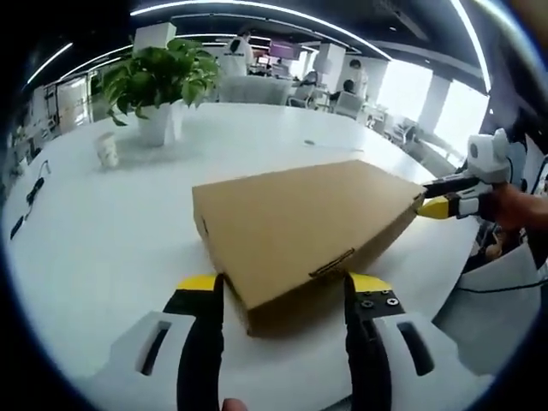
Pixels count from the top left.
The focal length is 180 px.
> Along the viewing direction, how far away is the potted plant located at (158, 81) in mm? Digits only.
288
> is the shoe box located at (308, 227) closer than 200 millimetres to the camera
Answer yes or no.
Yes
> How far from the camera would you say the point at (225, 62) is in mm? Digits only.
1927
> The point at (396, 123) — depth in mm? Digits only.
3781
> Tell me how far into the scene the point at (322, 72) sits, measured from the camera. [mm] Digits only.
3209
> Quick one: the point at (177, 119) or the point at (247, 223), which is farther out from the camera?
point at (177, 119)
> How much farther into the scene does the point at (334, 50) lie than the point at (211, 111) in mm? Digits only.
3466
